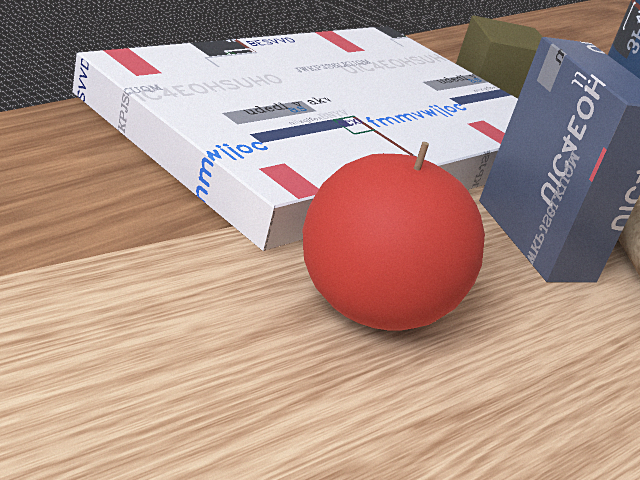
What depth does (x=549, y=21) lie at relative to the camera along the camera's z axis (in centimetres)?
77.6

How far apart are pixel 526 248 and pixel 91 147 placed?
0.200m

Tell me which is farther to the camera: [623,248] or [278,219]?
[623,248]

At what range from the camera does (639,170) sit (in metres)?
0.372

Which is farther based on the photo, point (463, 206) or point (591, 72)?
point (591, 72)

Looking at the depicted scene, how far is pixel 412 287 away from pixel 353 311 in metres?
0.025

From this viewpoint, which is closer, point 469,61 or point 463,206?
point 463,206

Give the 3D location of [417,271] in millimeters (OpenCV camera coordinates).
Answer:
(32, 10, 301)

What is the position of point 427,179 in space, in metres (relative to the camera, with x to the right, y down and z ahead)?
(0.037, -0.021, 0.311)

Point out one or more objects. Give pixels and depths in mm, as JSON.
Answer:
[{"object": "box", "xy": [568, 161], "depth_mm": 382}]

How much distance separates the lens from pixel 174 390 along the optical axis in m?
0.283

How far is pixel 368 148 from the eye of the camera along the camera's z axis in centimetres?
41.5

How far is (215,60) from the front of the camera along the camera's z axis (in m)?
0.460

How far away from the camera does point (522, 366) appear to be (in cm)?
33.8

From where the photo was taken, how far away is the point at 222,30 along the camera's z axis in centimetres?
233.6

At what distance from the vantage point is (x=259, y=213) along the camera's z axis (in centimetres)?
35.7

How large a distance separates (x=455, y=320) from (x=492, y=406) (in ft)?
0.157

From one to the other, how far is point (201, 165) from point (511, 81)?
24.8 cm
